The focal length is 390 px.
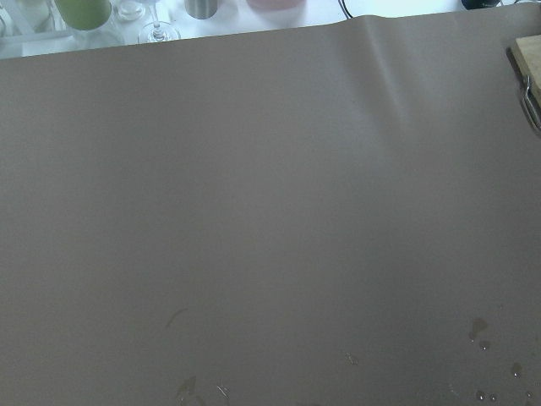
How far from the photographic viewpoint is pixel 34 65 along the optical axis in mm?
531

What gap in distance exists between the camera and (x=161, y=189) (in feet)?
1.635

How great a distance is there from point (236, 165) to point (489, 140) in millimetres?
365

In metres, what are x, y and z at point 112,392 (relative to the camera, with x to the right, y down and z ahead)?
(-0.174, 0.204, 0.429)

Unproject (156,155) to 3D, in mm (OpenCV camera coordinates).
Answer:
(-148, -65, 511)

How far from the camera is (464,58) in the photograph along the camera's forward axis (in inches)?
23.66

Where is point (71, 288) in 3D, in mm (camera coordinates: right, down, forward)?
(-231, 97, 455)

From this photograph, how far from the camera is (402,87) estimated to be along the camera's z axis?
0.576 m

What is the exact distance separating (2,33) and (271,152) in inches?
20.17

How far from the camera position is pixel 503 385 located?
1.544 ft

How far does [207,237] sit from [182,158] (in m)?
0.110

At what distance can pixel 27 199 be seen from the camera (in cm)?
47.9

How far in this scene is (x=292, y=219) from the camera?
0.503 metres

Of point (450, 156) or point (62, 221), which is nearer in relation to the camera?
point (62, 221)

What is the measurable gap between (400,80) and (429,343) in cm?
36.6

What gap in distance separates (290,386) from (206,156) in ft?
0.977

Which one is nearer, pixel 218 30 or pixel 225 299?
pixel 225 299

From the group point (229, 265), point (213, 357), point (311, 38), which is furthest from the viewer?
point (311, 38)

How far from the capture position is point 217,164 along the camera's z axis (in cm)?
51.5

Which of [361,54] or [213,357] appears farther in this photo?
[361,54]

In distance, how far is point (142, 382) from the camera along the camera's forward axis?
0.434 metres

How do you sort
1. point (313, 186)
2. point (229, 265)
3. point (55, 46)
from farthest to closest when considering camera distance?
point (55, 46) → point (313, 186) → point (229, 265)

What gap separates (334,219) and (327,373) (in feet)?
0.607
